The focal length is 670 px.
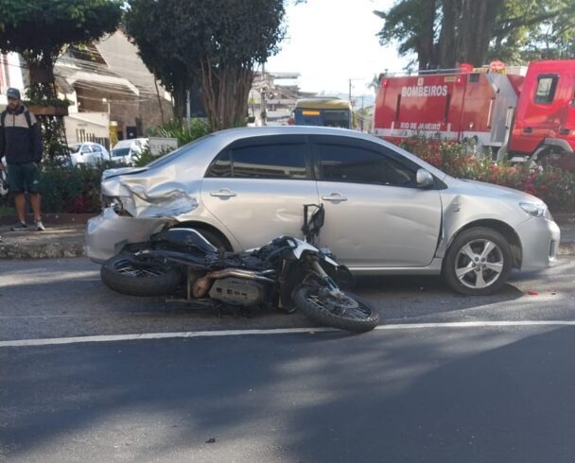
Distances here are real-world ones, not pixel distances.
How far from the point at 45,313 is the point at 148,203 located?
54.1 inches

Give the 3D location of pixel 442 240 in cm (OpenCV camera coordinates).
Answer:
(155, 9, 674)

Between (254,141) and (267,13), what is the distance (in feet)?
17.6

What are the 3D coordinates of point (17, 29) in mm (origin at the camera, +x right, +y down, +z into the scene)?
(-4487, -3355, 11203)

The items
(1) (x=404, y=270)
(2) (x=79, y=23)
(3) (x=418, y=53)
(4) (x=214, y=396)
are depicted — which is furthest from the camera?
(3) (x=418, y=53)

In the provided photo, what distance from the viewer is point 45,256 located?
9.05 meters

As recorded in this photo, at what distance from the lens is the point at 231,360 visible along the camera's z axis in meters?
4.99

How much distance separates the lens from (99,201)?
11.1 meters

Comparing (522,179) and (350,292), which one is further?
(522,179)

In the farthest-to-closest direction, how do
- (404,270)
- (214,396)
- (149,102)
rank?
1. (149,102)
2. (404,270)
3. (214,396)

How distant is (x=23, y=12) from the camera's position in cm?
1055

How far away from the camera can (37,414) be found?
4074 millimetres

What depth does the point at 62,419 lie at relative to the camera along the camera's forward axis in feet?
13.2

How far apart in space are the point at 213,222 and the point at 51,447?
3.09 metres

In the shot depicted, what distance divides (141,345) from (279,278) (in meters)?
1.27

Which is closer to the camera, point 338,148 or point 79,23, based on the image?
point 338,148

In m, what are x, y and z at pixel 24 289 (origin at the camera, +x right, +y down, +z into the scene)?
(-2.79, 0.62, 7.13)

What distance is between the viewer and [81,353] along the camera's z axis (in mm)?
5113

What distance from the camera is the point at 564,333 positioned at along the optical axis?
5.70m

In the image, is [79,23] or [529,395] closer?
[529,395]

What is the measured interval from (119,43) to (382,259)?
40.5 m

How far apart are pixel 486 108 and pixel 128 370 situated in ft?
45.3

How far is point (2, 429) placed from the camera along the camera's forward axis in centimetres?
386
